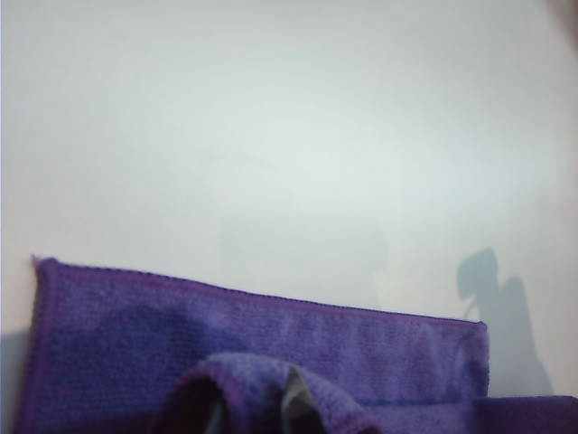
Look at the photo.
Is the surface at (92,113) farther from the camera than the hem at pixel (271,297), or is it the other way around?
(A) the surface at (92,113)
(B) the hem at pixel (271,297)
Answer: B
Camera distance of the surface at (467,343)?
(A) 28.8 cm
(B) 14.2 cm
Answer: A
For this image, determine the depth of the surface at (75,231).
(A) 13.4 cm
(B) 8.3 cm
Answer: A
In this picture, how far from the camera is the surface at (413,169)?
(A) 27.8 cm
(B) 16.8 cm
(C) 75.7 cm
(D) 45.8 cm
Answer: A
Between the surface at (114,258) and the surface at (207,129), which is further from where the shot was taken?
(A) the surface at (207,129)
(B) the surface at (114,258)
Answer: A
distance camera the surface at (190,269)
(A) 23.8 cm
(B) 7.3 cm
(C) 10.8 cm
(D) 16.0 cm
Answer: D
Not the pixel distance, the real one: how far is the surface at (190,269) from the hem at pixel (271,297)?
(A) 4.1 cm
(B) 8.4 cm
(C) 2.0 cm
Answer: A
